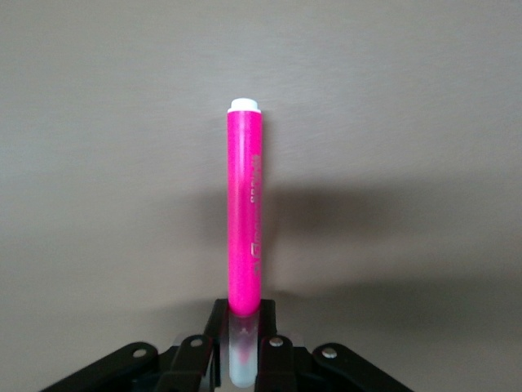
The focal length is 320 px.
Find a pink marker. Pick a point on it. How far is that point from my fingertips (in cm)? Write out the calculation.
Where the fingertips would meet: pixel (243, 319), depth ≈ 16.4 cm
Pink marker: pixel (245, 118), depth ≈ 12.7 cm
Ahead = object depth − fingertip depth = 12.7 − 16.4 = -3.7 cm
Right of the fingertips ≈ 0.3 cm
Down from the fingertips ≈ -9.5 cm
Straight-line distance = √(ahead² + right² + down²) = √((-3.7)² + 0.3² + (-9.5)²) = 10.2 cm
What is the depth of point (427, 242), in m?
0.155
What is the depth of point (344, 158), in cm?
15.3
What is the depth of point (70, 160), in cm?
16.8
